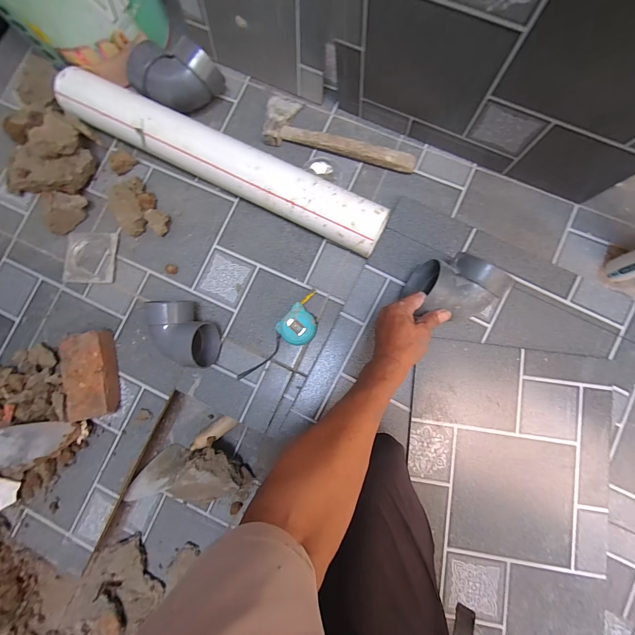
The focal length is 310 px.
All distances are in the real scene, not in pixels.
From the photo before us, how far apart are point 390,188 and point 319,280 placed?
22.8 centimetres

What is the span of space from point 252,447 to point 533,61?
0.759 m

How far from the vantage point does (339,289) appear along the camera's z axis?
1.934 ft

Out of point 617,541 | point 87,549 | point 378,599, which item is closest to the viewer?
point 378,599

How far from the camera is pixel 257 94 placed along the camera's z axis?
651 mm

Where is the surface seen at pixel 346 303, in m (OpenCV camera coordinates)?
(0.055, -0.026, 0.582)

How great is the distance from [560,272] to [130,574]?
100.8 cm

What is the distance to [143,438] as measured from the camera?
57.7cm

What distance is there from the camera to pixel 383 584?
1.172ft

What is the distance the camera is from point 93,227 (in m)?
0.640

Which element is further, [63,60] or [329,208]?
[63,60]

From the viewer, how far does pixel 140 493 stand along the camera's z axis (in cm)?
61.5

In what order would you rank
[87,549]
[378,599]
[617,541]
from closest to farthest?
[378,599]
[617,541]
[87,549]

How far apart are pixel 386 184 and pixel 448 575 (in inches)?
27.48

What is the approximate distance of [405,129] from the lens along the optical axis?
23.39 inches

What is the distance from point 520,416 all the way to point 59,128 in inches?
39.37

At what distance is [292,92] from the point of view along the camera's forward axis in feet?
2.123

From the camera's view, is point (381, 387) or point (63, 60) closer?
point (381, 387)

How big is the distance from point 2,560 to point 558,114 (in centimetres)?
125.7

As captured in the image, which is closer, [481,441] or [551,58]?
[551,58]

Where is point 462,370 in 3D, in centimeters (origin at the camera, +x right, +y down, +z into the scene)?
(25.2, 9.3, 53.9)

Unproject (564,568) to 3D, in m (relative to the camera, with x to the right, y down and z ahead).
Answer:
(0.400, 0.407, 0.503)

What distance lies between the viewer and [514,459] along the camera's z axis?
52.5cm
